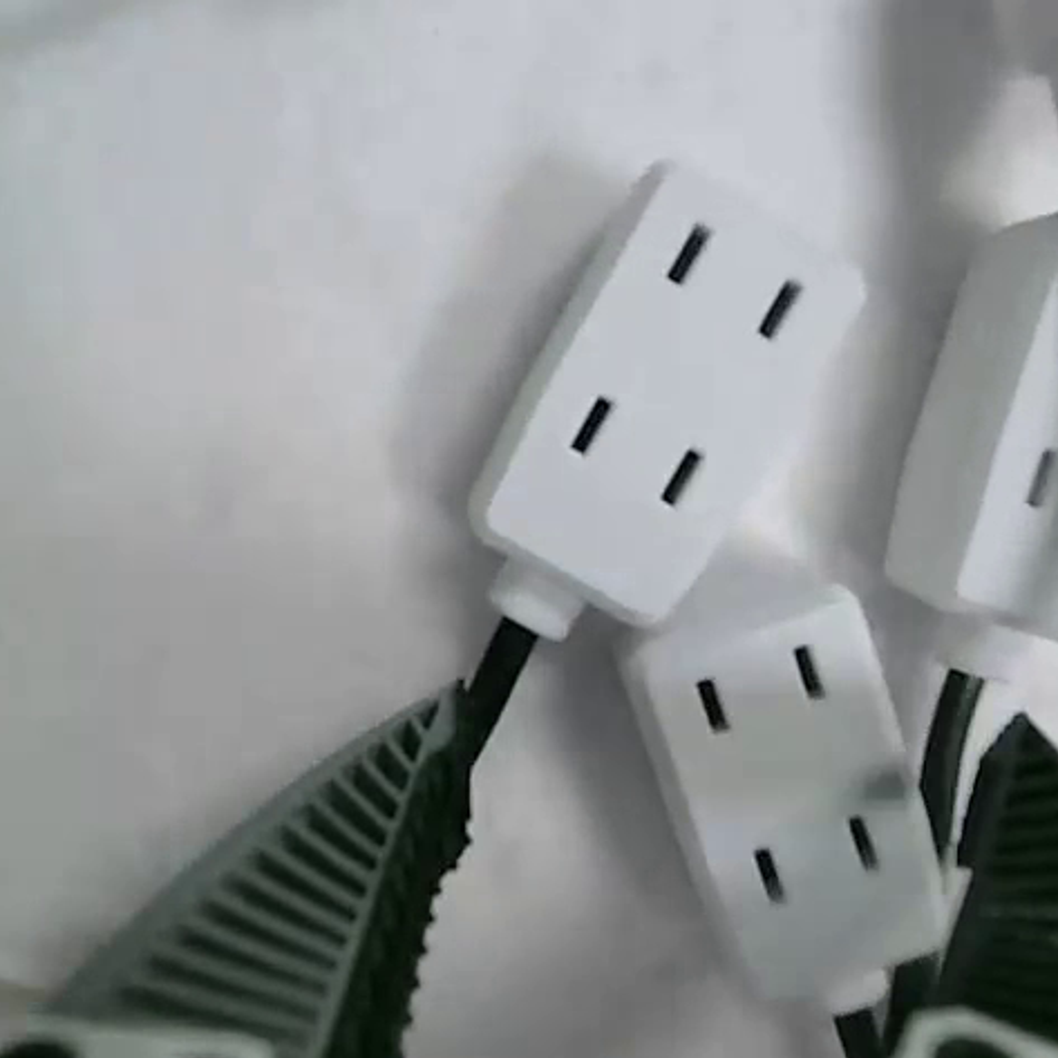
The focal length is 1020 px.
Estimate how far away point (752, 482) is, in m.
0.115
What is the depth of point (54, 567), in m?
0.118
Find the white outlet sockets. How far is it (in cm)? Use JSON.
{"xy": [674, 392], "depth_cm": 11.3}
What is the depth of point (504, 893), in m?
0.133
